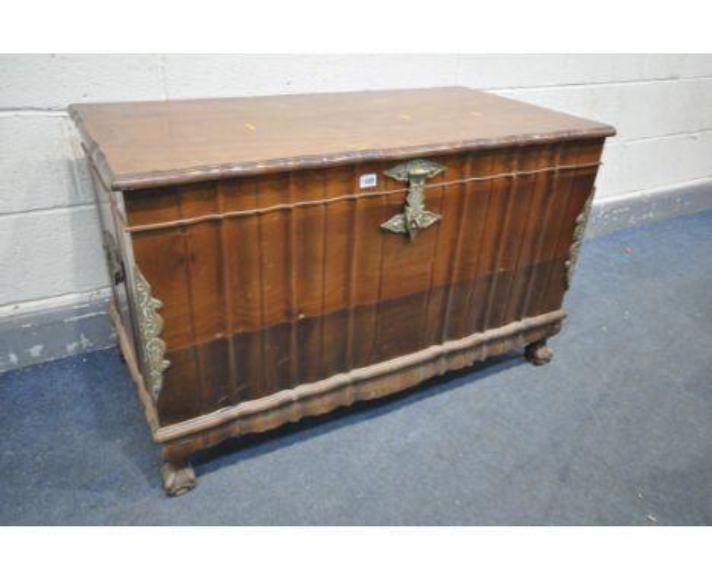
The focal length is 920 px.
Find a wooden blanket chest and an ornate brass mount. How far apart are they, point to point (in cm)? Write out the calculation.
Wooden blanket chest: at (327, 248), depth ≈ 184.6 cm
Ornate brass mount: at (151, 333), depth ≈ 173.5 cm
Gap across the image ≈ 36.7 cm
Depth gap = 184.6 - 173.5 = 11.1 cm
Total distance = √(gap across the image² + depth gap²) = √(36.7² + 11.1²) = 38.3 cm
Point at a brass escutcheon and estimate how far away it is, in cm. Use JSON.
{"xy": [413, 198], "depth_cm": 187.6}
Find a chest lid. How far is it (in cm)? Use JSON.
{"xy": [303, 133], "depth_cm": 188.0}
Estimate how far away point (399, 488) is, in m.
1.963
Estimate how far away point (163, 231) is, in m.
1.664
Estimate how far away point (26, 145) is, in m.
2.074
